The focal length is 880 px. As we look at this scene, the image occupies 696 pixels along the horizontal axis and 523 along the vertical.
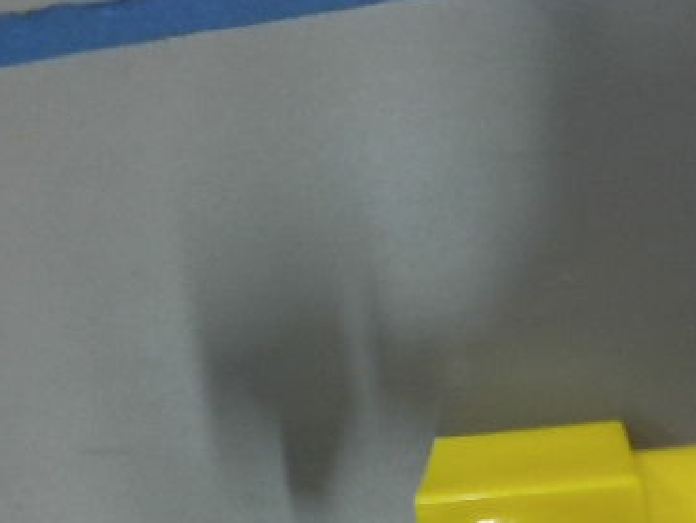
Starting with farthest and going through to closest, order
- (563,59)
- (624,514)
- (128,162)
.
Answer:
(128,162) → (563,59) → (624,514)

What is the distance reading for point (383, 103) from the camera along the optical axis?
16.6cm

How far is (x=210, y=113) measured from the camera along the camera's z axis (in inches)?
6.81

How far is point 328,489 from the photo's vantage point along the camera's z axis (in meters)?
0.179

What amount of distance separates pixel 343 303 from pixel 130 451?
5.5 centimetres

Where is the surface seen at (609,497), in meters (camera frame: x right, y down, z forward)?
(0.041, 0.037, 0.134)

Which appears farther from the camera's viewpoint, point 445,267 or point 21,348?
point 21,348

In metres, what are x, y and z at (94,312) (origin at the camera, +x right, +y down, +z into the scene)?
(-0.051, 0.010, 0.184)

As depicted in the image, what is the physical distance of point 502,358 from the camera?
16.8cm

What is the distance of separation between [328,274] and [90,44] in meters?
0.063

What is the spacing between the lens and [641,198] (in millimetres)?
158

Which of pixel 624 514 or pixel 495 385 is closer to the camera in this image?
pixel 624 514

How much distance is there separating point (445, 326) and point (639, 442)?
43 millimetres

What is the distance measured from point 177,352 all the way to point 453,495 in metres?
0.068

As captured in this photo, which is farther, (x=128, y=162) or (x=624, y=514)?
(x=128, y=162)

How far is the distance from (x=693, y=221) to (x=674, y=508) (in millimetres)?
52

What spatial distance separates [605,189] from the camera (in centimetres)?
15.9

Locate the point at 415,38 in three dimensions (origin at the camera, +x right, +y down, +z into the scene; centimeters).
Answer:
(1.3, -4.1, 16.3)

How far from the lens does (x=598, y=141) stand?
0.520ft

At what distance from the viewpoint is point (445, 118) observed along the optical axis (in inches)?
6.44

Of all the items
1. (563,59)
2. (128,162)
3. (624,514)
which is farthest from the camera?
(128,162)

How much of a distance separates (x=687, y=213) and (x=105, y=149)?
11.2 centimetres

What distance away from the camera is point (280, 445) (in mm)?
180
